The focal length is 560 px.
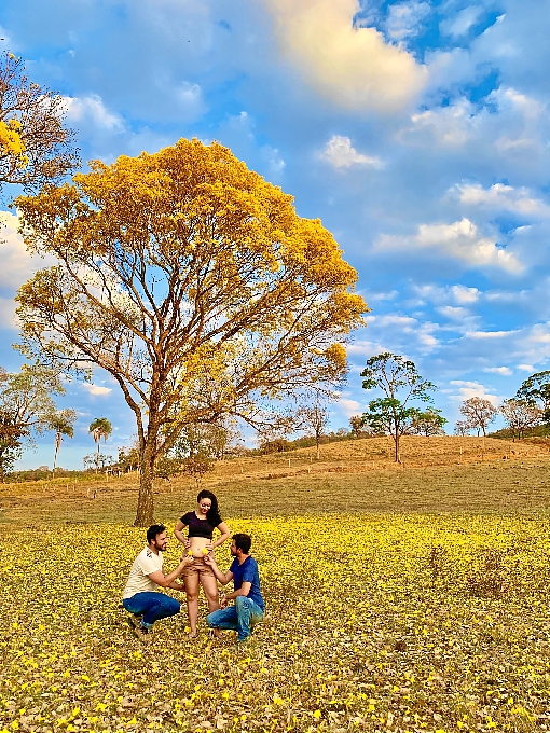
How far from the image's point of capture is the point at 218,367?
78.9ft

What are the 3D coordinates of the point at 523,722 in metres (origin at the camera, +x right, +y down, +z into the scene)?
(2.75, 3.95, 6.20)

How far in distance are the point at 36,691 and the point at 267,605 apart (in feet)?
16.5

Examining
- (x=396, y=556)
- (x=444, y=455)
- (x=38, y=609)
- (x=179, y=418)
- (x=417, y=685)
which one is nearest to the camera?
(x=417, y=685)

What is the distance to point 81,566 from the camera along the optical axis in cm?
1563

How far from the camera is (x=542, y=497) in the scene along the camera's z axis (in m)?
32.3

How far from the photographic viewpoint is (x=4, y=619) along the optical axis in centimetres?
1044

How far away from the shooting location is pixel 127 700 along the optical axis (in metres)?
6.78

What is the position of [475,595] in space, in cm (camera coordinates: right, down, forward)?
(424, 485, 1187)

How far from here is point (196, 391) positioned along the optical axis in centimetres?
2416

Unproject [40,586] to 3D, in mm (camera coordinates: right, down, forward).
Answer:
(-5513, 5183, 13172)

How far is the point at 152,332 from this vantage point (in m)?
25.5

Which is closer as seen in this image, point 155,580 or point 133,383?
point 155,580

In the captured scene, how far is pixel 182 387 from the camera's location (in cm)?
2403

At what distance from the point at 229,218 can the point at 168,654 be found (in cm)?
1781

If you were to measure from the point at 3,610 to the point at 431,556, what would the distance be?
10898 millimetres

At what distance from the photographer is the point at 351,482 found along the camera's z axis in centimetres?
4653

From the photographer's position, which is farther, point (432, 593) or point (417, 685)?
point (432, 593)

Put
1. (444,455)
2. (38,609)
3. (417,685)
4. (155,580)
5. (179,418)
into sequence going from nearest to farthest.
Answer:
1. (417,685)
2. (155,580)
3. (38,609)
4. (179,418)
5. (444,455)

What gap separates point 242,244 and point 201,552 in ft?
53.0

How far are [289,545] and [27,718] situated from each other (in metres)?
12.9

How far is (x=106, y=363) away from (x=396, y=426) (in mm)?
44220

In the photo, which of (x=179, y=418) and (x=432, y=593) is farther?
(x=179, y=418)
